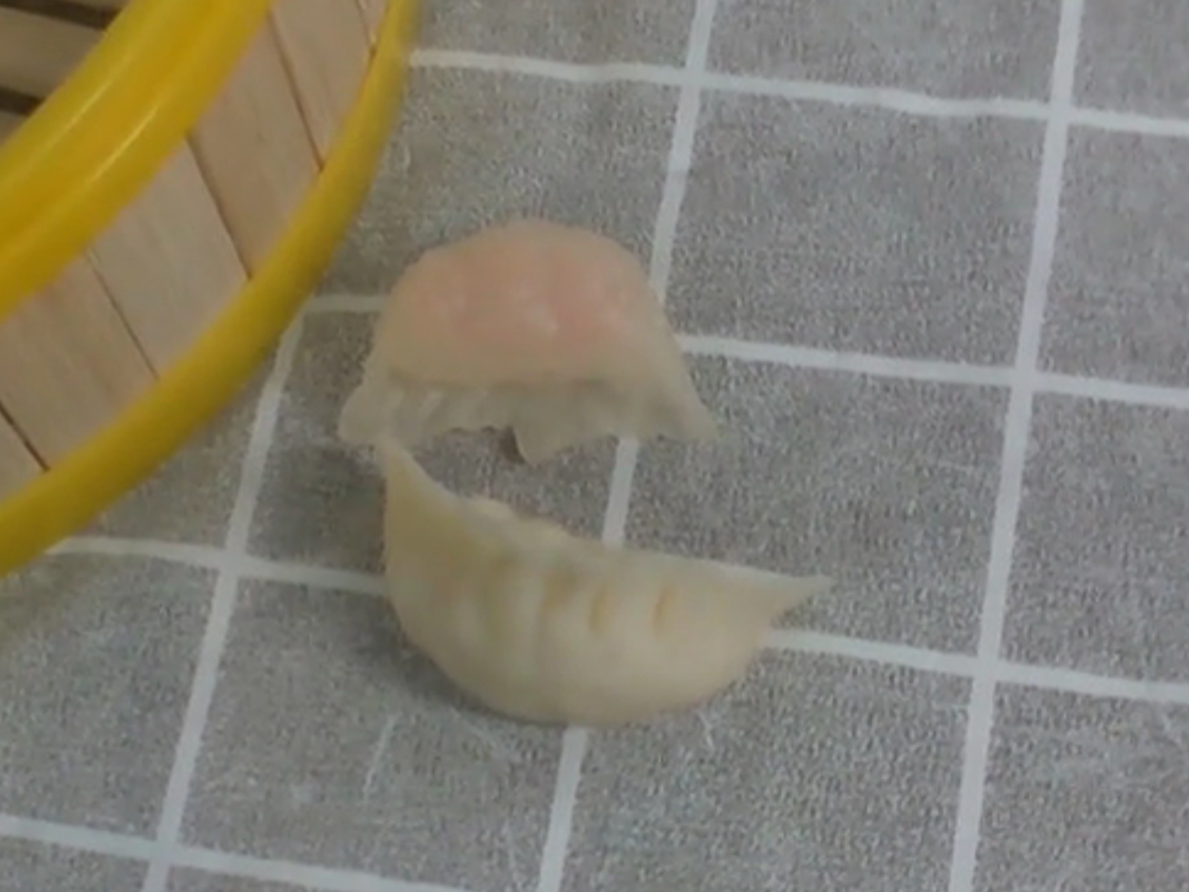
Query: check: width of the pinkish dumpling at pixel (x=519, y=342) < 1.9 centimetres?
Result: No
